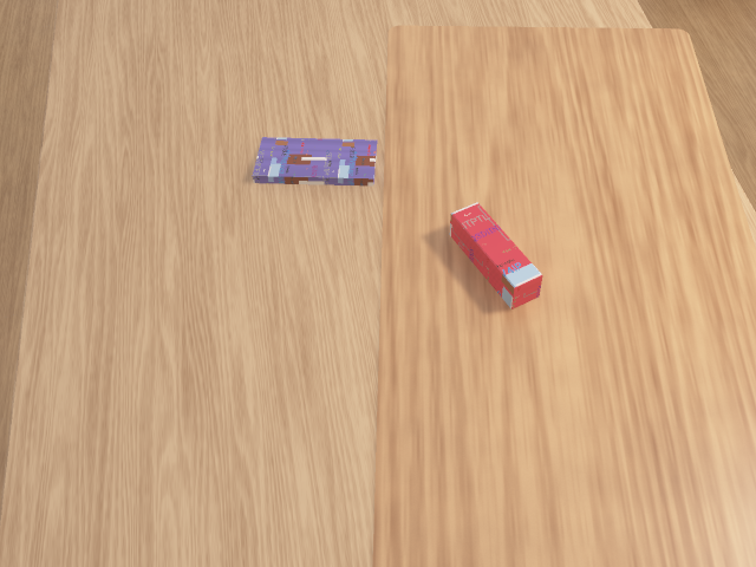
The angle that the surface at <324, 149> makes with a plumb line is 82°.
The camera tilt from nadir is 40°.
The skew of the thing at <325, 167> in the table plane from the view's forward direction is 86°.
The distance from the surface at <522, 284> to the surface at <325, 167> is 20cm.
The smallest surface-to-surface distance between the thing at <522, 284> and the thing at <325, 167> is 8cm.
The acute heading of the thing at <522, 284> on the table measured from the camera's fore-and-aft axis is 28°.
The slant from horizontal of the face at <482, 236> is 1°.
